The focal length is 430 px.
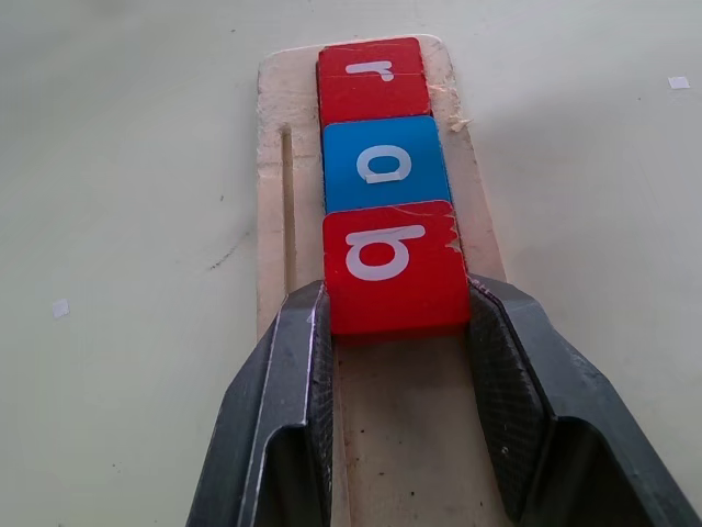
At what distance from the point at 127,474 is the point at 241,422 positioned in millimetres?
53

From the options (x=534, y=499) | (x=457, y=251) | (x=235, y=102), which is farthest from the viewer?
(x=235, y=102)

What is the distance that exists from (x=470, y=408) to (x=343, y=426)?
1.06 inches

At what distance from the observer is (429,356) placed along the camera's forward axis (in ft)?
0.321

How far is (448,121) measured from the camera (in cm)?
12.7

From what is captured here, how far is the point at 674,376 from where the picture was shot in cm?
9.2

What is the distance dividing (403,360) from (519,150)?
2.74 inches

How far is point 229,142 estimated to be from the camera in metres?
0.133

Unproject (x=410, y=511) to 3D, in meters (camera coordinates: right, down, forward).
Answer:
(0.013, 0.048, 0.083)

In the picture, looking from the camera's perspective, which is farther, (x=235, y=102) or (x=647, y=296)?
(x=235, y=102)

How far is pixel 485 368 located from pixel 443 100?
8.5 cm

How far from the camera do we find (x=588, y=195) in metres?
0.114

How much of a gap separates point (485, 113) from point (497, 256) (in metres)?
0.048

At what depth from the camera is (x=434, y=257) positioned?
93mm

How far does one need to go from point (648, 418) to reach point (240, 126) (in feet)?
0.427

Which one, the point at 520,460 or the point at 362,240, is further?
the point at 362,240

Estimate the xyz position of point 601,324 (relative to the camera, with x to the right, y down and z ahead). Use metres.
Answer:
(0.059, 0.014, 0.099)

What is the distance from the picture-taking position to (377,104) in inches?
4.53

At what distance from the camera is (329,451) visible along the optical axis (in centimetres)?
7.1

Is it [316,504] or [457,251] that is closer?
[316,504]

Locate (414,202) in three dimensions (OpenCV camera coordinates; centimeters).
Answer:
(1.6, -1.4, 10.0)

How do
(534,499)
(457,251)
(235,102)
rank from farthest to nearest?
(235,102) → (457,251) → (534,499)

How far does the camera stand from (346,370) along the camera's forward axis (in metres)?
0.097
